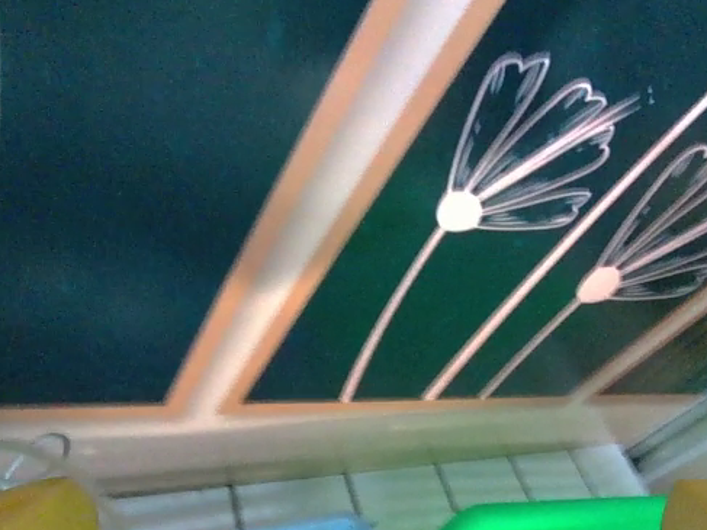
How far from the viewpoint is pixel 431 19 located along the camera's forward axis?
18.8 cm

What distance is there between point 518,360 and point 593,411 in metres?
0.201

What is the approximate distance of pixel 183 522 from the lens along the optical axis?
0.382m

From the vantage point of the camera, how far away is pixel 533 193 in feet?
0.886

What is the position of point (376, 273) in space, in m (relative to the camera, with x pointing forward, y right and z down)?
(0.280, 0.011, 0.004)

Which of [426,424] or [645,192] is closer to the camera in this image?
[645,192]

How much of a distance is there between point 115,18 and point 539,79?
148mm

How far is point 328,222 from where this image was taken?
0.244 m

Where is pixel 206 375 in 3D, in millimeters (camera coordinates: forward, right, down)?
(301, -77, 58)

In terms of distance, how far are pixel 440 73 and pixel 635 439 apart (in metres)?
0.646

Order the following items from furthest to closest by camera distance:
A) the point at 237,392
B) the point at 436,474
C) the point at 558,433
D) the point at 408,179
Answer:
1. the point at 558,433
2. the point at 436,474
3. the point at 237,392
4. the point at 408,179

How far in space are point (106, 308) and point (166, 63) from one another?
0.376 feet

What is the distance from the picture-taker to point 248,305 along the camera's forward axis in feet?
0.883

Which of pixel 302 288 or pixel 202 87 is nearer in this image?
pixel 202 87

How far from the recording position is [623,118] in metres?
0.251

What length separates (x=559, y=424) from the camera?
552 mm

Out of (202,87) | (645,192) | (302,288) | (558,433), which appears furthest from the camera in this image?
(558,433)

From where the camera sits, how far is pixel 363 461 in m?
0.458

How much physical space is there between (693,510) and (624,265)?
29.4cm

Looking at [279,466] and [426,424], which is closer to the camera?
[279,466]

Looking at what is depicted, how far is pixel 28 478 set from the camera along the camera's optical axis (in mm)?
318

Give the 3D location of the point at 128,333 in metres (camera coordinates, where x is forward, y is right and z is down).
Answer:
(0.257, -0.101, 0.031)

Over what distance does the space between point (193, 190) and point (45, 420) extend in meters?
0.163
